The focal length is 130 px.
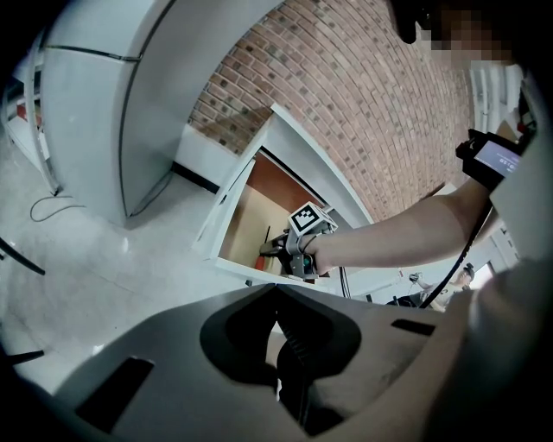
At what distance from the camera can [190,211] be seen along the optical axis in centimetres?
76.7

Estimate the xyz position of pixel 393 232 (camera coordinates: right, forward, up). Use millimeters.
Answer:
(174, 152, -18)

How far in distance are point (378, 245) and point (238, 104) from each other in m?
0.885

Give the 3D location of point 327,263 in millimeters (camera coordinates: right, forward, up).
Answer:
(101, 236, -84)

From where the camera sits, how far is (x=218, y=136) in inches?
27.90

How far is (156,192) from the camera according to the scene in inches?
25.62

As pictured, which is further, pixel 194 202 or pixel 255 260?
pixel 194 202

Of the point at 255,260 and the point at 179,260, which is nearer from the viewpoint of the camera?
the point at 255,260

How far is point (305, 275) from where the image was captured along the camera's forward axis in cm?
25.2

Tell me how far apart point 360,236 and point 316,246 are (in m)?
0.086

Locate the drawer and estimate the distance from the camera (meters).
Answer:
(236, 227), 0.355 meters

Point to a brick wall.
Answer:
(364, 86)

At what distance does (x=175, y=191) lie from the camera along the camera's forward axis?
0.746m

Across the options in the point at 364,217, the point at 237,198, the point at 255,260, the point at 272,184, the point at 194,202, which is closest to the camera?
the point at 237,198

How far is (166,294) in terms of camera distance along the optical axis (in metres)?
0.488

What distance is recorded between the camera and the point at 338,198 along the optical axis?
1.348ft

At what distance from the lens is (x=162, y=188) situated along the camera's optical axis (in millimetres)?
683

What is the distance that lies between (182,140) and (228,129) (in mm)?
312

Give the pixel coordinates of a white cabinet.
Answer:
(130, 103)

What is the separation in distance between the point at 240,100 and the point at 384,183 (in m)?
1.346
